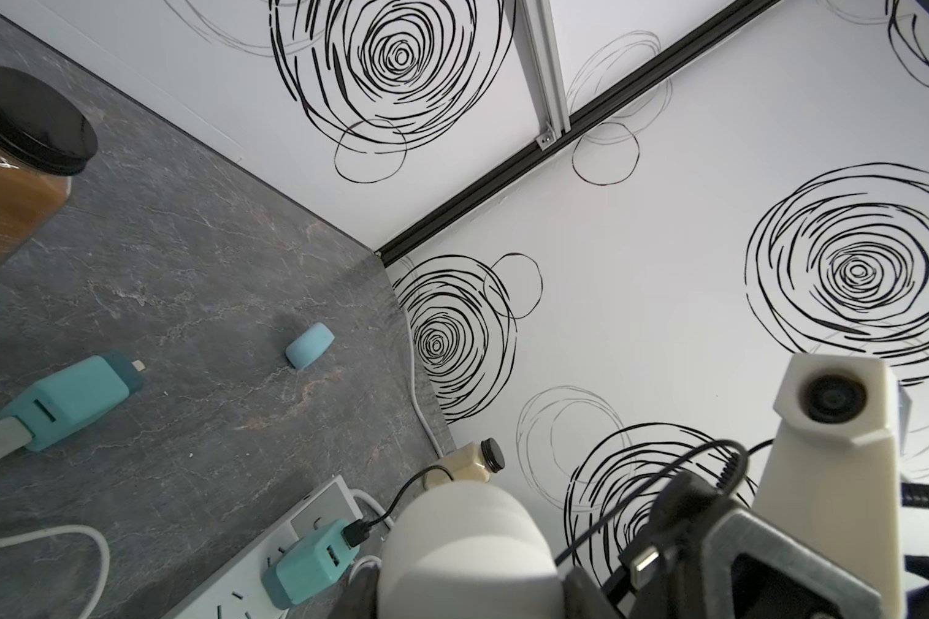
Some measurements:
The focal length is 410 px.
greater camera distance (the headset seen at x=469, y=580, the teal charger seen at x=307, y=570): The teal charger.
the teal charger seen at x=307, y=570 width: 3.3 centimetres.
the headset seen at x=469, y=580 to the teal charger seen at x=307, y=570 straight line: 21.6 centimetres.
